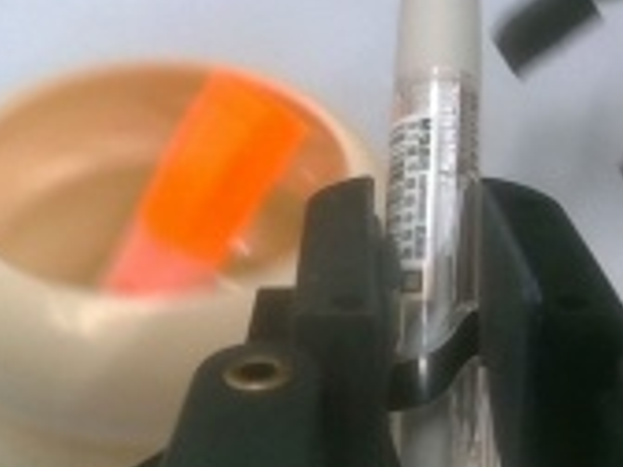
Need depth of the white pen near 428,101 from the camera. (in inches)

5.7 in.

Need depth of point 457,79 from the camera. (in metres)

0.148 m.

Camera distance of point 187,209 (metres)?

0.181 m.

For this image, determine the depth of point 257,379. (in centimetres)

7.4 cm.

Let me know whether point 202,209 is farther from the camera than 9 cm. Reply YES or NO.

YES.

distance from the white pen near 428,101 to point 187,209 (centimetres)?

6.3 cm.

